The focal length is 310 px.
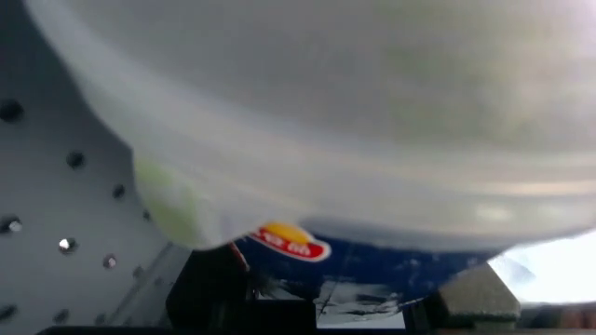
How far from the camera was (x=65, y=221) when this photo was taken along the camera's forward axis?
10.4 cm

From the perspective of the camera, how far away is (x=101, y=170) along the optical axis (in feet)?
0.35

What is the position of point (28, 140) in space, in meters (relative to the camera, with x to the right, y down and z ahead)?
(-0.073, -0.008, 0.083)

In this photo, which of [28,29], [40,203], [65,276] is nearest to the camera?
[28,29]

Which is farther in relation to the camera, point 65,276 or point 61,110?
point 65,276

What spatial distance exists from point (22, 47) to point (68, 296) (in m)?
0.10

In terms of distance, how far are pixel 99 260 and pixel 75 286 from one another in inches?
0.47

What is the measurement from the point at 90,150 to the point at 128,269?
7.1cm

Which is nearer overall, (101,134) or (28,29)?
(28,29)

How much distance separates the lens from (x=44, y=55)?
0.08 metres

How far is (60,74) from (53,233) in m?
0.05

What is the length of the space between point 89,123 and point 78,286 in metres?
0.07

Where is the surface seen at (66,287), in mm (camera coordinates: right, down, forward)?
(-88, 45, 118)

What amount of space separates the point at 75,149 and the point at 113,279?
0.242 ft

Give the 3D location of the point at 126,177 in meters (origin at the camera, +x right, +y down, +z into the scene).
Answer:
(-0.066, 0.003, 0.119)

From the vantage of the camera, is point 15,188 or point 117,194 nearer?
point 15,188

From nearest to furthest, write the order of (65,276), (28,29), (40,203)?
(28,29), (40,203), (65,276)

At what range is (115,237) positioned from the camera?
12.9 cm

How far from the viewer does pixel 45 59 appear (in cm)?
7.8

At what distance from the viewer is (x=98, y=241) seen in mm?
121

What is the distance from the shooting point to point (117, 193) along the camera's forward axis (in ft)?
0.39

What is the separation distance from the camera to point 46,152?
88 mm

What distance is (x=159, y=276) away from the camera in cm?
17.5
